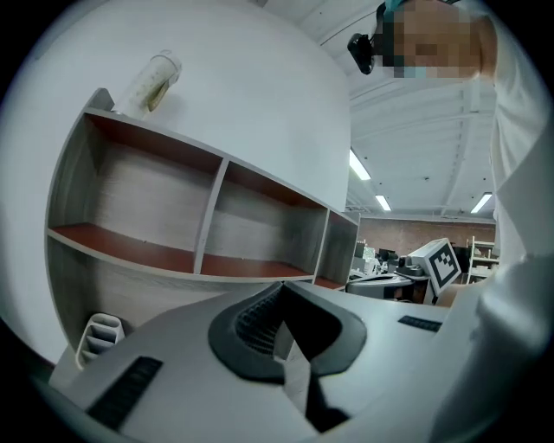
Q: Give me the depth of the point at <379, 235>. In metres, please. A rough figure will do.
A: 3.80 metres
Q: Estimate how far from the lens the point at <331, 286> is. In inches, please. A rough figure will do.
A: 18 inches
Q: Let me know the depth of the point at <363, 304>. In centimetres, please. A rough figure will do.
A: 6 centimetres
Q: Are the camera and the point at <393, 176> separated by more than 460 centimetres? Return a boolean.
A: false
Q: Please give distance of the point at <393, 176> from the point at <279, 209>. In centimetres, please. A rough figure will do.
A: 352 centimetres
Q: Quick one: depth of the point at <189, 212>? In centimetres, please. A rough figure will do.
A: 29 centimetres
